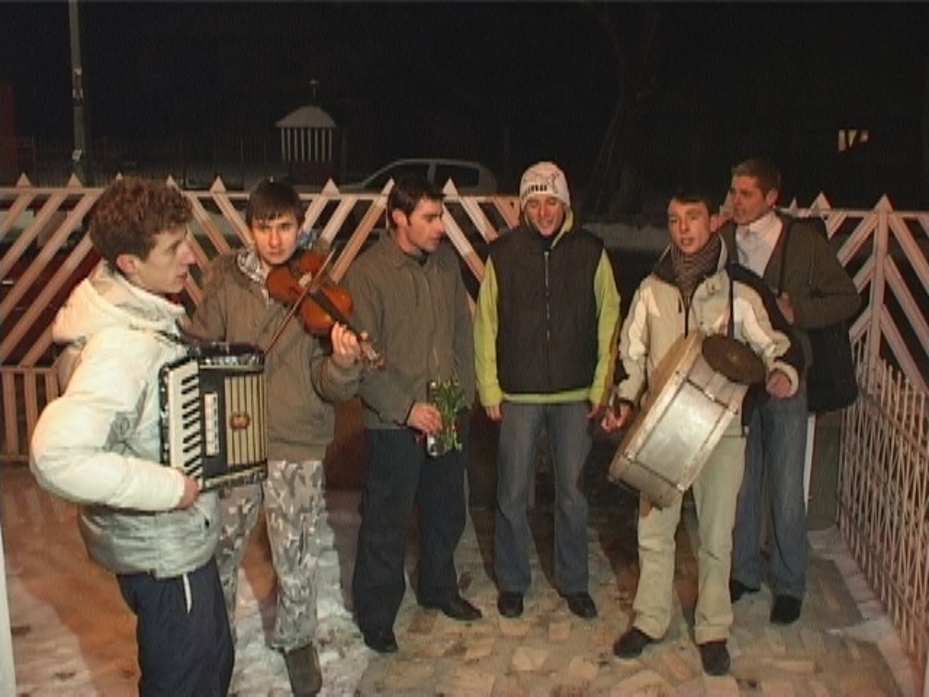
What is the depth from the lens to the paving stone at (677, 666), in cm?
462.5
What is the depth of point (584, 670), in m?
4.617
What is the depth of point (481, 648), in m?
4.797
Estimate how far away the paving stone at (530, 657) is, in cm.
471.5
